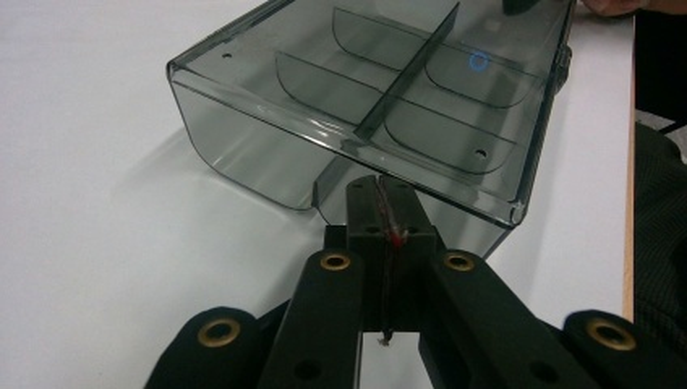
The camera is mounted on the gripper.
Which is further off, the surface at 326,44 or the surface at 170,328? Answer: the surface at 326,44
Which one is closer up, the surface at 145,23 or the surface at 541,226? Answer: the surface at 541,226
Which one is more distant from the lens: the surface at 459,86 or the surface at 44,206? Answer: the surface at 459,86
Quick one: depth of the surface at 46,222? A rough figure will do. Answer: 13 cm
Quick check: how far is the surface at 459,86 from the surface at 170,328? A rough figure will do. Answer: 19 cm
Find the distance between the surface at 46,222 and the surface at 541,226. A rough figure will do. Answer: 20 cm
